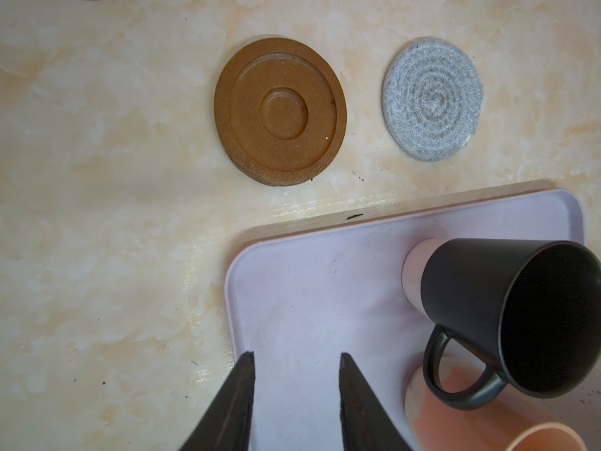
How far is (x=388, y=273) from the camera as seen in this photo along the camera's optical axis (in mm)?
241

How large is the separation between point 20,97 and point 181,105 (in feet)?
0.347

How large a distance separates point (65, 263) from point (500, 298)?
0.289m

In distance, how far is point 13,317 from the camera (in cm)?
17.8

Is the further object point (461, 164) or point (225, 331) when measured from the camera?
point (461, 164)

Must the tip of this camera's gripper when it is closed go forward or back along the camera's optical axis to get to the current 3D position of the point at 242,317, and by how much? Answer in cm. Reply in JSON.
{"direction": "forward", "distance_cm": 11.7}

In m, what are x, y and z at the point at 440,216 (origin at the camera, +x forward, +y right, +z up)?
(0.250, 0.137, 0.009)

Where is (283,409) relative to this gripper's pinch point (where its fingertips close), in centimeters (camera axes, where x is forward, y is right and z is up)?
(13.0, -1.3, -10.1)

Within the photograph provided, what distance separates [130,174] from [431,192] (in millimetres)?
266

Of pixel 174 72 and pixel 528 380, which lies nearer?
pixel 528 380

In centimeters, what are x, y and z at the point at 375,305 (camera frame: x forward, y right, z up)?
(24.0, 7.0, -7.0)

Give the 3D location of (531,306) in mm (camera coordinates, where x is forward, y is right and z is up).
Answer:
(194, 174, -56)

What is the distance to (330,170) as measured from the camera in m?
0.226

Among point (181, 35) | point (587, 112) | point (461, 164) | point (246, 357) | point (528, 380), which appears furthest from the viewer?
point (587, 112)

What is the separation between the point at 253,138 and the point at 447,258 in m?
0.175

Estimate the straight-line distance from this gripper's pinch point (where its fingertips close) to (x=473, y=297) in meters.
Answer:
0.133

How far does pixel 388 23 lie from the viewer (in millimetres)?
231

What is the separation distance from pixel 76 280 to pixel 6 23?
0.174 metres

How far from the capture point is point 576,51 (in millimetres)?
283

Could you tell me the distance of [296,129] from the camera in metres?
0.211

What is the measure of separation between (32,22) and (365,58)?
0.831 feet

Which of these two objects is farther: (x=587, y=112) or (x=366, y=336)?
(x=587, y=112)

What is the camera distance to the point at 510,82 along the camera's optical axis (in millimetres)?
265

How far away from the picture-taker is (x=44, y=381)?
0.185 m

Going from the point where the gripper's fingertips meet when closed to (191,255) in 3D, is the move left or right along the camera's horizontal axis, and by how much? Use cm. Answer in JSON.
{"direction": "left", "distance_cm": 8.6}

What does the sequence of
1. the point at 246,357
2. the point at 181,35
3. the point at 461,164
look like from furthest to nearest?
1. the point at 461,164
2. the point at 181,35
3. the point at 246,357

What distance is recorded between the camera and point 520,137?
0.272m
